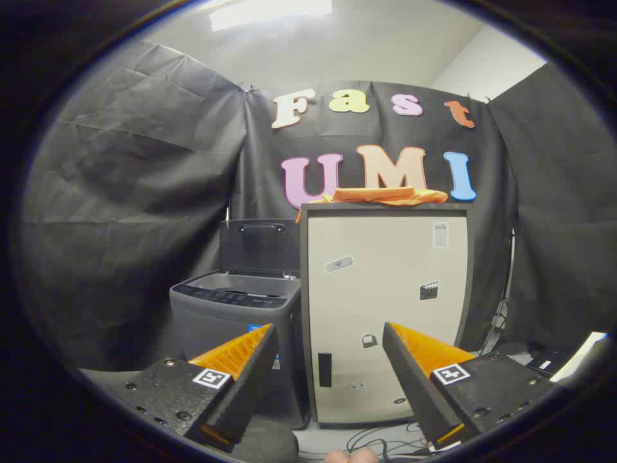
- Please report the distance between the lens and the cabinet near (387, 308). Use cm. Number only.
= 36.7
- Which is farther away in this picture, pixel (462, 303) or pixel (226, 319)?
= pixel (226, 319)
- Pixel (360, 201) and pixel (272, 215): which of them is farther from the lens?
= pixel (272, 215)
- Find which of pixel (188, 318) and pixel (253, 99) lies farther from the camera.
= pixel (253, 99)
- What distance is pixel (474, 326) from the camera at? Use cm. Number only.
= 75.2
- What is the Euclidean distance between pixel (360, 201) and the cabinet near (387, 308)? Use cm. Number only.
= 24.9
